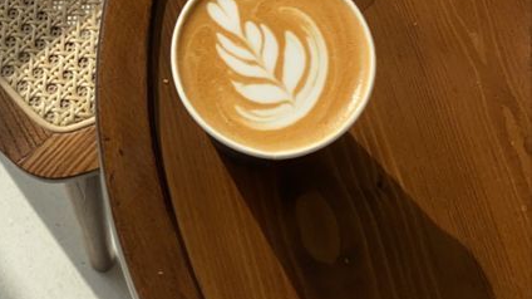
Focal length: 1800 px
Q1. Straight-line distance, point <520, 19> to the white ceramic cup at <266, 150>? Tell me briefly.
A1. They're about 161mm apart.

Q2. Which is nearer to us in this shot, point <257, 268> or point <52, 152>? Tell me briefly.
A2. Point <257, 268>, it seems.

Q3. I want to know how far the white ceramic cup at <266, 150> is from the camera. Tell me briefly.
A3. It's 809mm away.

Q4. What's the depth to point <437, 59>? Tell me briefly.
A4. Approximately 877mm.

